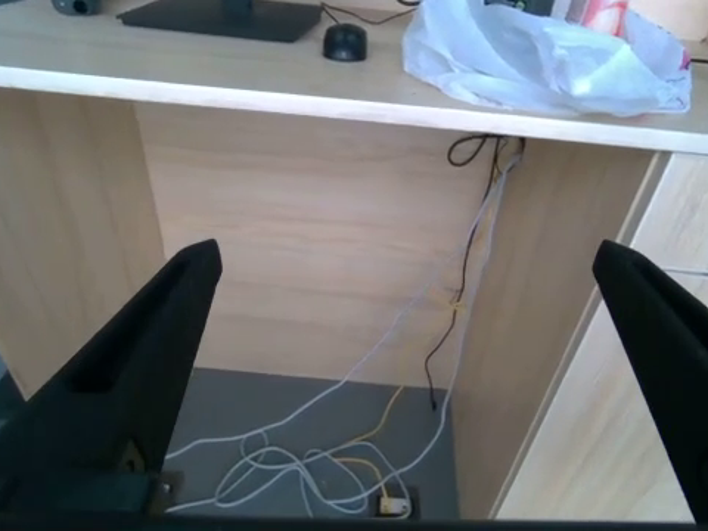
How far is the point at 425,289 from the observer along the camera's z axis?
1139 millimetres

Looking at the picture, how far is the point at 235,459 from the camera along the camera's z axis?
1.178m

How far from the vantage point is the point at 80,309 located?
86.3 cm

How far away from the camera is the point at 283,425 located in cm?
124.2

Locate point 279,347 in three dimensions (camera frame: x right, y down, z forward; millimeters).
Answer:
(-203, 224, 1317)

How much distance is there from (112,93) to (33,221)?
394 mm

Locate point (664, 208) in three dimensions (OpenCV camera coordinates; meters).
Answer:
(0.314, -0.057, 0.472)

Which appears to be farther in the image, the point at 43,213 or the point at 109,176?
the point at 109,176

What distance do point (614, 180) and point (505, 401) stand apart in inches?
18.38

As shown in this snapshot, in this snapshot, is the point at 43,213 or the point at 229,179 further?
the point at 229,179

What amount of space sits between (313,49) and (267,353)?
0.927 metres

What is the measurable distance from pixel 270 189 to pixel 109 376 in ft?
3.157

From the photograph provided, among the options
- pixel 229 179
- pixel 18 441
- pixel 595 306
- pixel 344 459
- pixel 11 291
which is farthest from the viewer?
pixel 344 459

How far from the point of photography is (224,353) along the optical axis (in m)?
1.363

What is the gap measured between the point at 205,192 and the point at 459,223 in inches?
21.49

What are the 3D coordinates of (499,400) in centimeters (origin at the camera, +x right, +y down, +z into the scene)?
(26.5, 24.7, 86.3)

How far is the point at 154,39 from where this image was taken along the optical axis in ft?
1.878

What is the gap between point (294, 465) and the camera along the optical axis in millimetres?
1174

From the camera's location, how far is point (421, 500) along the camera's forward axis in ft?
3.667

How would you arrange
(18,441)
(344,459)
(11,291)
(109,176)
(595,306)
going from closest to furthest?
(18,441) → (595,306) → (11,291) → (109,176) → (344,459)

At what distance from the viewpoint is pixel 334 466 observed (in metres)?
1.171

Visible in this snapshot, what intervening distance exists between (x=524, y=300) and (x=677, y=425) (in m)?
0.711

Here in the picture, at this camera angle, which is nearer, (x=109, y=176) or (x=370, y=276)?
(x=109, y=176)
